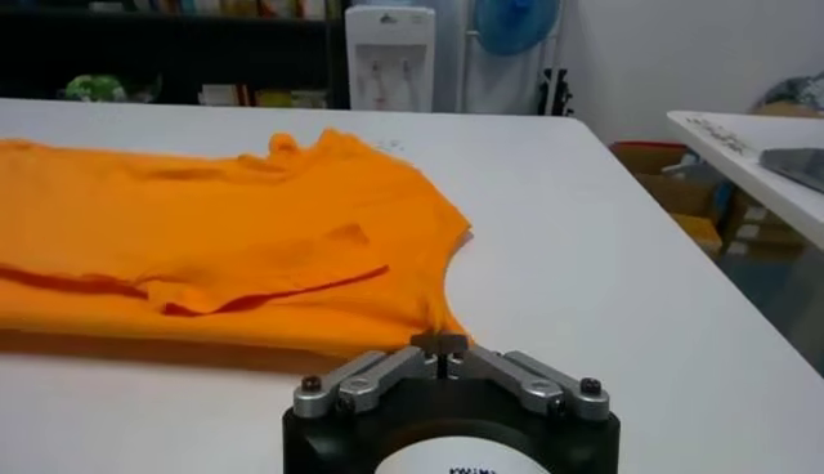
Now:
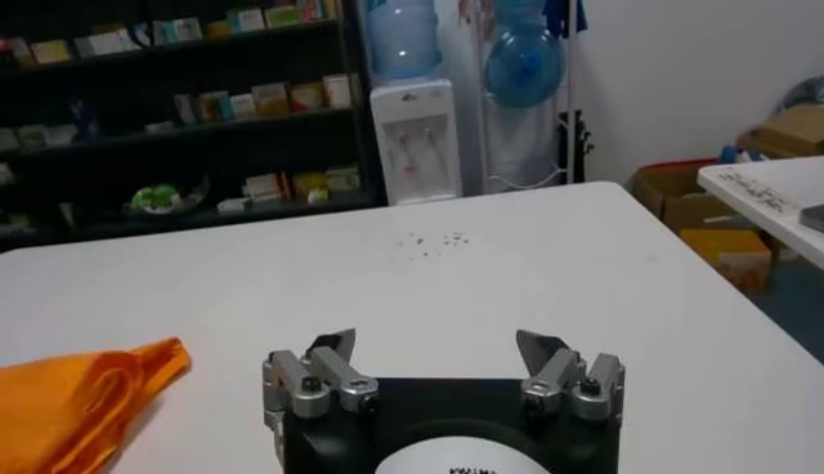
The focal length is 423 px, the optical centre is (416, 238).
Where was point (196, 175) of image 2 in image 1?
[148, 73]
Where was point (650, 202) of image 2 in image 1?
hidden
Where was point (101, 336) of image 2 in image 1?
out of view
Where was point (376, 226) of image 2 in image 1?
[311, 123]
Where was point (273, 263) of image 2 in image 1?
[181, 142]
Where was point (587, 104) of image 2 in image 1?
[573, 66]
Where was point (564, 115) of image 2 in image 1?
[548, 71]
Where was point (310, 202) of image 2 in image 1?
hidden
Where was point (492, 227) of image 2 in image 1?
[436, 140]
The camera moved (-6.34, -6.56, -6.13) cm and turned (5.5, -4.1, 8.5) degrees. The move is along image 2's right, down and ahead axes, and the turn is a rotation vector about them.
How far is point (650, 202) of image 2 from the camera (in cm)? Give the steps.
Match in image 1: hidden, so can't triangulate
Depth ~ 183.6 cm
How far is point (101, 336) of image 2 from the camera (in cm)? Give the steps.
Match in image 1: out of view, so can't triangulate
Depth ~ 53.0 cm
